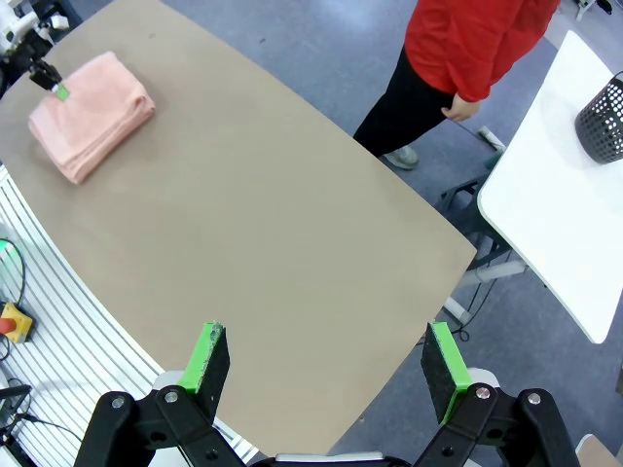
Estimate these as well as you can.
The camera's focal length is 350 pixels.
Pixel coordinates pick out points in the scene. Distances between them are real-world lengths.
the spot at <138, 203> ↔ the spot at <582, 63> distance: 63 inches
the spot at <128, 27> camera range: 29 inches
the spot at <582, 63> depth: 39 inches
